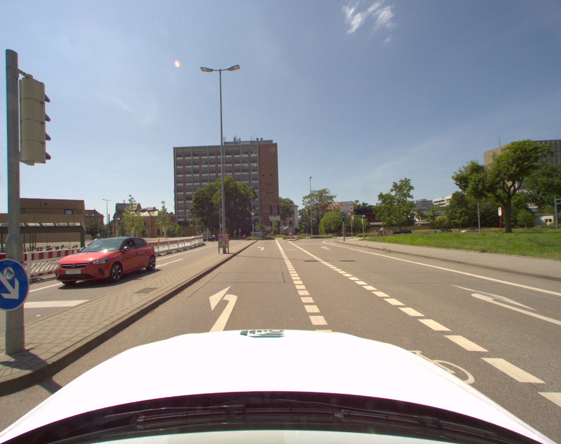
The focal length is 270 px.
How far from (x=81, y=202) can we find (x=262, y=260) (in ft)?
135

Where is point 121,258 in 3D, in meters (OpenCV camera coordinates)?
(-5.31, 1.18, 8.47)

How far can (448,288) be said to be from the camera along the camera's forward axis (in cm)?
748

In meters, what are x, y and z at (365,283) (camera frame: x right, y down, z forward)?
(2.39, 1.77, 7.97)

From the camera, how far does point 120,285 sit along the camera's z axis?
771cm

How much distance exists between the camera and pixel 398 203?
80628 millimetres

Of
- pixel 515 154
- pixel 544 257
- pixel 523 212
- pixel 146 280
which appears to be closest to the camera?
pixel 146 280

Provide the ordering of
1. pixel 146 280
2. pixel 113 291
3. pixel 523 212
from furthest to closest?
pixel 523 212 → pixel 146 280 → pixel 113 291

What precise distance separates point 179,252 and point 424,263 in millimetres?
18927

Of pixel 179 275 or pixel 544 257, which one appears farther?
pixel 544 257

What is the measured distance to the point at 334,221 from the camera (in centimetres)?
7340

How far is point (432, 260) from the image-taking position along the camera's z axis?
14.5m

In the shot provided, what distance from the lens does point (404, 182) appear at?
80150 mm

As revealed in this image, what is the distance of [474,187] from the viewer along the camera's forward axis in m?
35.6

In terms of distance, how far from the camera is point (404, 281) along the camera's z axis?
8430 mm

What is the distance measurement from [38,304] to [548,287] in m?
12.8

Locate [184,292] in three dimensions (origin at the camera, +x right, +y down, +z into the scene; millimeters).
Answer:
(-2482, 1774, 6646)

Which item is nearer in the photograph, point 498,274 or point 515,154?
point 498,274

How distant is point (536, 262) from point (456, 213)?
65.0 m

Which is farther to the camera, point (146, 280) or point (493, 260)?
point (493, 260)

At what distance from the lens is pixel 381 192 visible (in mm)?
77567

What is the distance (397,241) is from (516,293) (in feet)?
66.5

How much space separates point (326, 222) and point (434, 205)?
1177 inches
